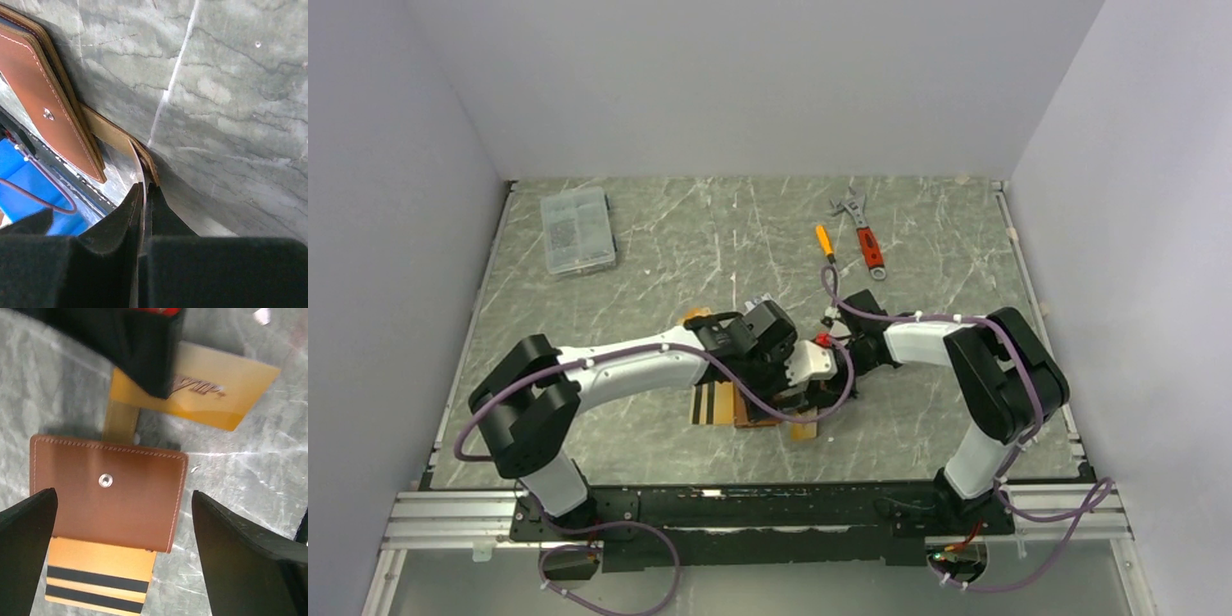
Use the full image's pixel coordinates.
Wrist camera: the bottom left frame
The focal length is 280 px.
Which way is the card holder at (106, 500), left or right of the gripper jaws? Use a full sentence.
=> To grasp the card holder at (106, 500), the jaws have to slide left.
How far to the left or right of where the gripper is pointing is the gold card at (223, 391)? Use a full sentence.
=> Relative to the jaws, the side-to-side position of the gold card at (223, 391) is 5.7 centimeters to the right.
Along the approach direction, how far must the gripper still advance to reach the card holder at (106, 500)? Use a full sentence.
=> The along-axis distance from the fingertips to the card holder at (106, 500) works out to 2.0 centimeters.
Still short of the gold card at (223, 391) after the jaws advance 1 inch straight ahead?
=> yep
